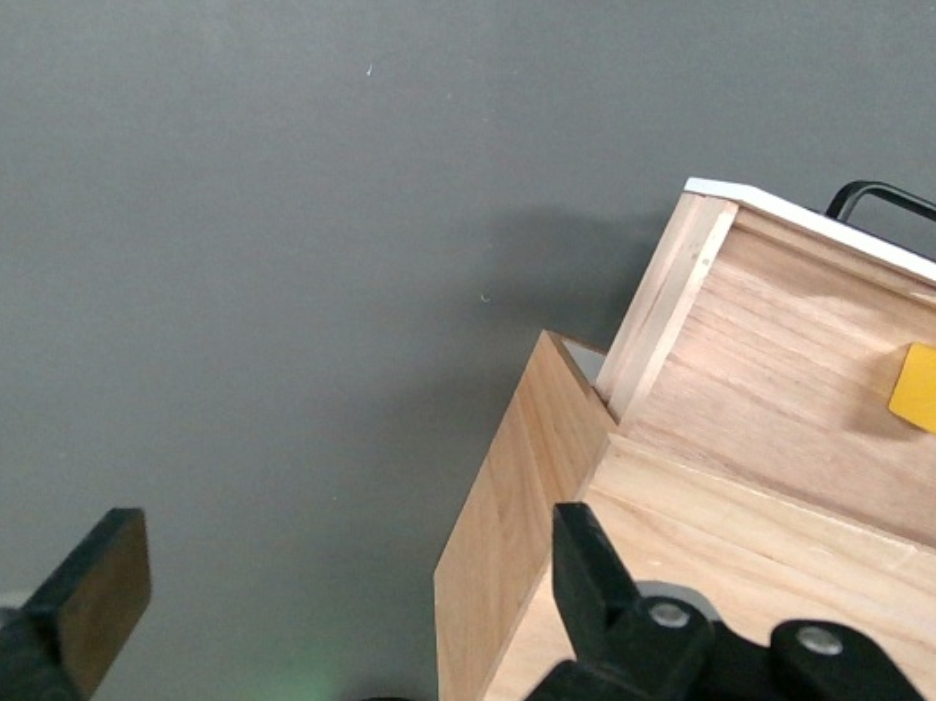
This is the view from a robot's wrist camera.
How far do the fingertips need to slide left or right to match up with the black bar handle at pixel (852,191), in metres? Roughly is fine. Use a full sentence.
To line the gripper up with the black bar handle at pixel (852,191), it needs to move 0.28 metres right.
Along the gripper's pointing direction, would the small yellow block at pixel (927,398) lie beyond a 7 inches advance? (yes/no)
yes
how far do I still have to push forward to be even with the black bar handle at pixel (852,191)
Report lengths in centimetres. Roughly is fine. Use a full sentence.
In the pointing direction, the distance still to close between the jaws and the black bar handle at pixel (852,191) is 25 centimetres.
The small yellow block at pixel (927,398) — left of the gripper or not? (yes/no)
no
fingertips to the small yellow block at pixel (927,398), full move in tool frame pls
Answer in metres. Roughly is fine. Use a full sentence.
The fingertips will meet the small yellow block at pixel (927,398) after a gripper-frame move of 0.34 metres right, 0.03 metres down and 0.26 metres forward.
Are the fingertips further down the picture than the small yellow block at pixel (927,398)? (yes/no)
Yes.
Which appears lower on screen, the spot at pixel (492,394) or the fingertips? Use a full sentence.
The fingertips are lower in the photo.
